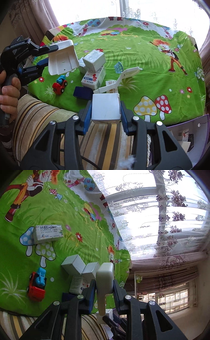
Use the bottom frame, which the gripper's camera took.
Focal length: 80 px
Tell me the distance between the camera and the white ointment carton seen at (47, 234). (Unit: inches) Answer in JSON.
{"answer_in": 5.3}
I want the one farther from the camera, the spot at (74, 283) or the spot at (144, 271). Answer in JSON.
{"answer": "spot at (144, 271)"}
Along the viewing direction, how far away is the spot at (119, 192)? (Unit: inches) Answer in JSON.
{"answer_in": 17.5}
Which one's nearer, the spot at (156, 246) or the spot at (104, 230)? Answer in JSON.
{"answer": "spot at (104, 230)"}
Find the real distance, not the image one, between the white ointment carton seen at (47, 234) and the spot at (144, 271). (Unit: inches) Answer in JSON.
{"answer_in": 55.0}
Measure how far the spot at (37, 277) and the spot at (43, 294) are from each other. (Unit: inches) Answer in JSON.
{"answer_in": 1.2}
